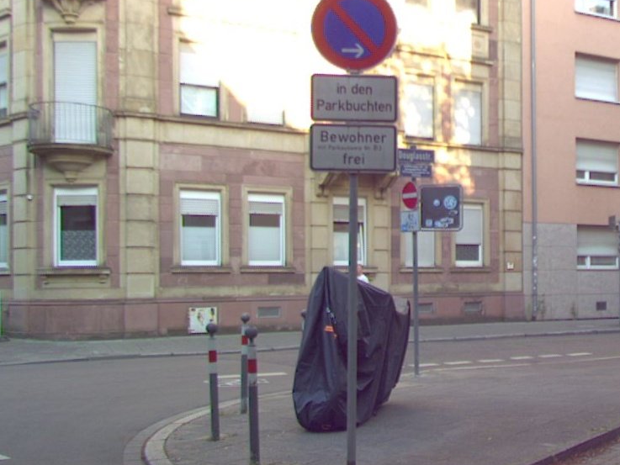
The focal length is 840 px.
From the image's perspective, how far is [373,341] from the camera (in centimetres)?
827

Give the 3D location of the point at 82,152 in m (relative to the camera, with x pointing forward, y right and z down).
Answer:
(20.13, -4.92, -1.71)

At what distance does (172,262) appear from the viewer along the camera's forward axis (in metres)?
21.1

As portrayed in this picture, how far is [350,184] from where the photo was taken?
22850mm

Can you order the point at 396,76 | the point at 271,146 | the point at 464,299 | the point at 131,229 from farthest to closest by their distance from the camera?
the point at 464,299, the point at 271,146, the point at 131,229, the point at 396,76

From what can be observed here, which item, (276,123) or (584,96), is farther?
(584,96)

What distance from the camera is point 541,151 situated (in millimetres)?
25368

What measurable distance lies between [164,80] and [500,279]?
10801 mm

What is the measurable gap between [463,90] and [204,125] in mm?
7893

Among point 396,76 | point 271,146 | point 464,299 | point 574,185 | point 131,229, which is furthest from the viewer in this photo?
point 574,185

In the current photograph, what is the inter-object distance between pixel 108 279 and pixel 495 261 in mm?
10878

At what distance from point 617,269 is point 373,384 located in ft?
67.7

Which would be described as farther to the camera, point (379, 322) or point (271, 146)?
point (271, 146)

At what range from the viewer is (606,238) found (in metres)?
26.4

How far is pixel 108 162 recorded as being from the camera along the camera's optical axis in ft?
68.2

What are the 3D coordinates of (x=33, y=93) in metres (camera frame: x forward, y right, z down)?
(21.24, -6.25, -3.12)

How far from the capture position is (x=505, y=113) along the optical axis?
81.6ft

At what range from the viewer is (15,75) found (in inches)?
850

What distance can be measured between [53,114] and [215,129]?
3619mm

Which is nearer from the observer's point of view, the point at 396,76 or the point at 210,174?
the point at 396,76

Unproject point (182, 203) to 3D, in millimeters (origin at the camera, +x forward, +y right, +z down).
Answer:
(21516, -2985, -680)

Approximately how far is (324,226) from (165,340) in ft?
16.1

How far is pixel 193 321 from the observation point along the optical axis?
21.1 m
